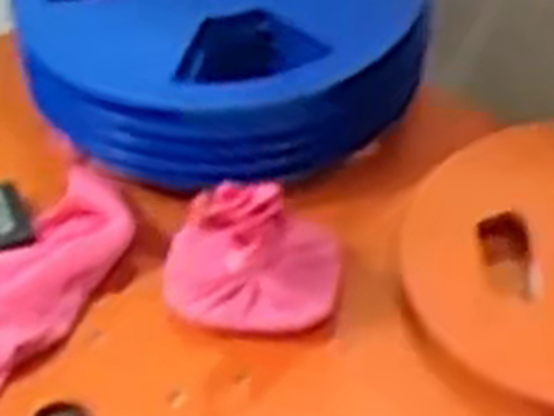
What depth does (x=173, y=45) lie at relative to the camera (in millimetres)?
1066

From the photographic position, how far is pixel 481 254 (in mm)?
1006

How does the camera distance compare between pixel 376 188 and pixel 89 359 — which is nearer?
pixel 89 359

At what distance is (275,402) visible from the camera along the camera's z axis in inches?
37.34

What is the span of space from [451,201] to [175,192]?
0.205m

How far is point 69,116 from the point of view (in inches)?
41.08

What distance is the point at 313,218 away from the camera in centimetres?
104.8

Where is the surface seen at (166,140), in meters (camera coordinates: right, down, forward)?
(-0.079, -0.048, 1.040)

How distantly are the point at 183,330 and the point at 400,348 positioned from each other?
5.78 inches

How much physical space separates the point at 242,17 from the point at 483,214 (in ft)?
0.758

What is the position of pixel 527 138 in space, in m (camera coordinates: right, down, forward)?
(0.183, -0.051, 1.054)

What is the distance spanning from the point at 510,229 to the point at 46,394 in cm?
34.2

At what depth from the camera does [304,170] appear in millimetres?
1080

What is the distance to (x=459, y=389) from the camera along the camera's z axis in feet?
3.055

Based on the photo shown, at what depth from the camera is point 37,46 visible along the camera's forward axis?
107.3 cm

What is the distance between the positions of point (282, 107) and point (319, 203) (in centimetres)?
8.3

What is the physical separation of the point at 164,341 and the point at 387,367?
150 millimetres

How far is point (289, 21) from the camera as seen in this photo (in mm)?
1070

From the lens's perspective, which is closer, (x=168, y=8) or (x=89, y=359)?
(x=89, y=359)

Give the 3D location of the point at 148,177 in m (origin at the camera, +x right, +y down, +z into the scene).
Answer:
(-0.095, -0.022, 1.066)

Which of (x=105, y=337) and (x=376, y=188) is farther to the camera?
(x=376, y=188)
